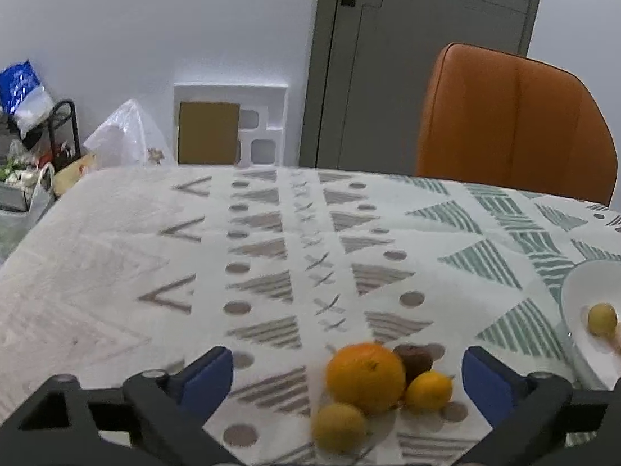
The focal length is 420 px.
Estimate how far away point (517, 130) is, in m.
0.762
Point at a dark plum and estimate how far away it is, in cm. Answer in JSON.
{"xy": [415, 360], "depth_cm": 24.3}
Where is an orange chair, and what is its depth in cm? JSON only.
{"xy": [515, 126], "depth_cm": 75.6}
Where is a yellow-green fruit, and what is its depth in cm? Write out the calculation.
Location: (339, 426)
Endpoints: (311, 424), (367, 434)
Apparent size = sqrt((367 - 311)^2 + (434 - 424)^2) = 57 px
Physical size: about 2.9 cm
Distance = focal length * physical size / apparent size = 420 * 2.9 / 57 = 21.4 cm
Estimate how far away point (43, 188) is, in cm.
122.2
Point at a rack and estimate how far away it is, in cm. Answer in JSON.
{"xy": [12, 148], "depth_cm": 128.1}
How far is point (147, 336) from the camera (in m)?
0.241
